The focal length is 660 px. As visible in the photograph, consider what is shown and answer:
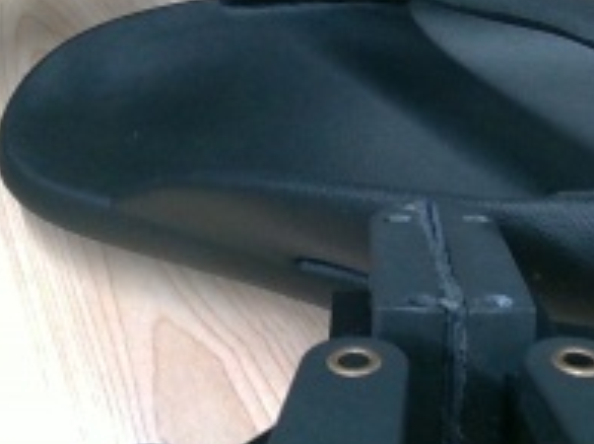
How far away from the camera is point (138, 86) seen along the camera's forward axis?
201 mm

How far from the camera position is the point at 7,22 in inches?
11.86

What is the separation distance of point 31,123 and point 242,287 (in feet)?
0.269

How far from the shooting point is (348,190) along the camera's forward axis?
119mm

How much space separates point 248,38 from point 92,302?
9.1cm

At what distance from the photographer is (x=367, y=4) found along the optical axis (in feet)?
0.571

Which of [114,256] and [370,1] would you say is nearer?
[370,1]

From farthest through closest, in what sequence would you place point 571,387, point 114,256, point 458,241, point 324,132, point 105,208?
point 114,256 > point 105,208 > point 324,132 > point 458,241 > point 571,387

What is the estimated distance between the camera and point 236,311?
0.188 m

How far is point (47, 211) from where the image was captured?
0.203 meters

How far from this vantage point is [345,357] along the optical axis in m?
0.072

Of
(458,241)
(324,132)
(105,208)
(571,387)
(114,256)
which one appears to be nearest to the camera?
(571,387)

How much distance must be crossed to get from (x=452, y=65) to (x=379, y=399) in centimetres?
10.3

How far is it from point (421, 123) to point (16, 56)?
0.201 m

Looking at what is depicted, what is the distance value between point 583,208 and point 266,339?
108mm

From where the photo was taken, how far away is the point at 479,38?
14.3cm

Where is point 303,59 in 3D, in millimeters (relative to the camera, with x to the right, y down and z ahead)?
(2, -44, 180)

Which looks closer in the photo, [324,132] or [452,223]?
[452,223]

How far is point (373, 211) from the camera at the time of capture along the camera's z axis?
0.114 meters

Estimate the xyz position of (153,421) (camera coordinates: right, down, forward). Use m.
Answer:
(-0.037, 0.052, 0.178)

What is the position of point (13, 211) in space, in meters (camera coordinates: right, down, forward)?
(-0.095, -0.004, 0.237)

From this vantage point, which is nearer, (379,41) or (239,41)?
(379,41)

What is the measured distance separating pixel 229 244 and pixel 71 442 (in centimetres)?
7.1
